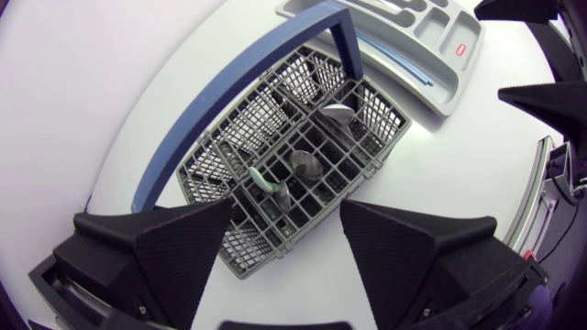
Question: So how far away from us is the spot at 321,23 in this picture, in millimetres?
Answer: It's 100 millimetres away.

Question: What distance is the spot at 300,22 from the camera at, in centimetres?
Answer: 10.0 centimetres from the camera.

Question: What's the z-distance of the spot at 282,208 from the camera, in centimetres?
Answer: Looks like 17.0 centimetres.

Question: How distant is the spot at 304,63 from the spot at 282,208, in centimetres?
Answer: That's roughly 14.9 centimetres.

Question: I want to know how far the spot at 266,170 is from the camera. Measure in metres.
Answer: It's about 0.185 metres away.

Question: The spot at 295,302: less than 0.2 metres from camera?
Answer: no

